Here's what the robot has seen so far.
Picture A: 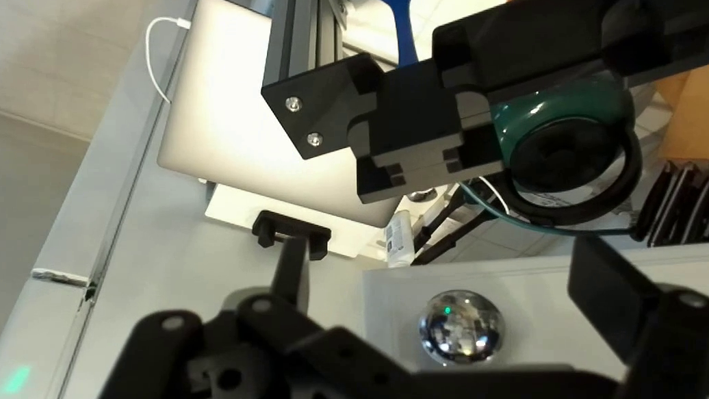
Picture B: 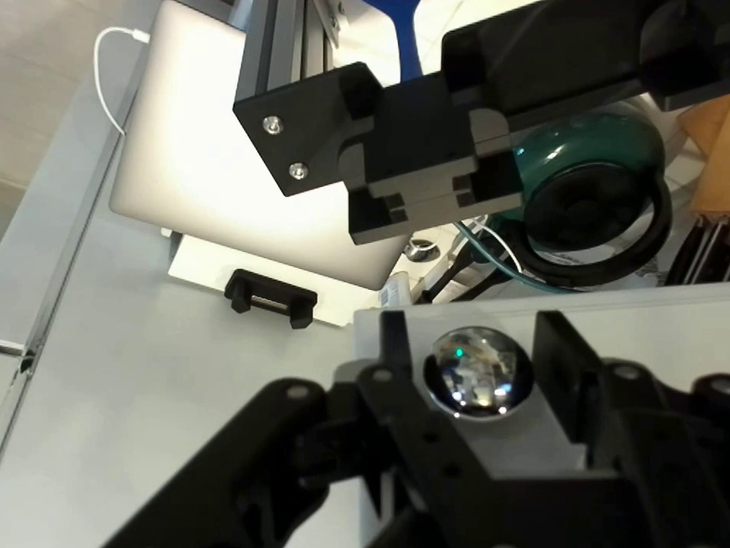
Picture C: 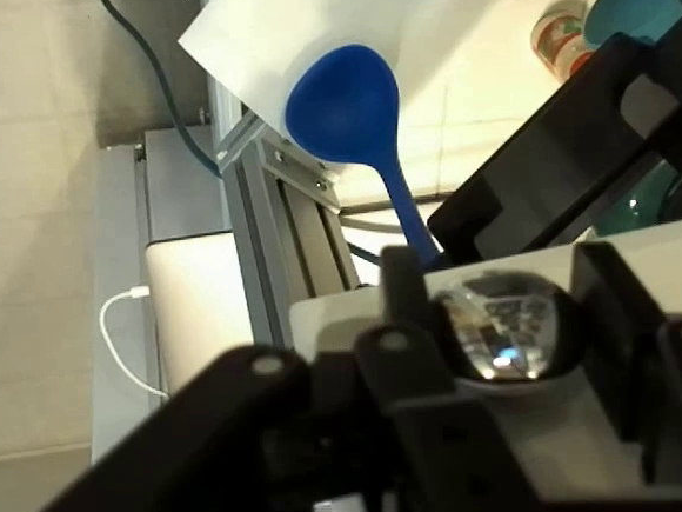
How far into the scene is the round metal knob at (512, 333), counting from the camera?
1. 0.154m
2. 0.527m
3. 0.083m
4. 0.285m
1
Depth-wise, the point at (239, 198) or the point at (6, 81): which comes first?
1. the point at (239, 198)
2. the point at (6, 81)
1
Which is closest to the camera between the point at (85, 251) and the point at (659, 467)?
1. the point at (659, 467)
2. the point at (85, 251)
1
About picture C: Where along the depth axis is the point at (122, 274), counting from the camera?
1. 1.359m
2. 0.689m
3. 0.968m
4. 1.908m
1
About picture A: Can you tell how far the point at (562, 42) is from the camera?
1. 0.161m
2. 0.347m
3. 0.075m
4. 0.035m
2
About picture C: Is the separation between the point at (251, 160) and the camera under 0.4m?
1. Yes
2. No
2
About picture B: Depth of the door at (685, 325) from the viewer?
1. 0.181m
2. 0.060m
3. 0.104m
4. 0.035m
1
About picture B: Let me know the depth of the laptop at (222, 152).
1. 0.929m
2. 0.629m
2
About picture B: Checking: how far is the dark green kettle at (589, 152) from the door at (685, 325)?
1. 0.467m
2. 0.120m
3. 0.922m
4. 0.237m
1
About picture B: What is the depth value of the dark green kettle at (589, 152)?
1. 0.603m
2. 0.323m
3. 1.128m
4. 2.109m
1
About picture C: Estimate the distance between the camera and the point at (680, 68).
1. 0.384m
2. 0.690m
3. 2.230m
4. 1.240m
1
